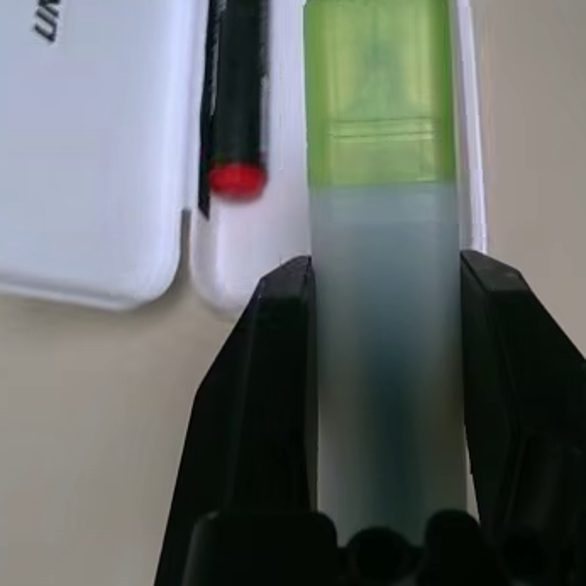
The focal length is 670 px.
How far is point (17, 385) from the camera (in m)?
0.204
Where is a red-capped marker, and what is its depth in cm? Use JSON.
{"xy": [237, 144], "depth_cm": 20.3}
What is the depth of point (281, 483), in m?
0.074
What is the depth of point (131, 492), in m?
0.190
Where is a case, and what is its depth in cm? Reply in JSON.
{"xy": [16, 149], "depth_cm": 16.5}
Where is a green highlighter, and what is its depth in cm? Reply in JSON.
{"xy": [376, 43], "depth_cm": 11.0}
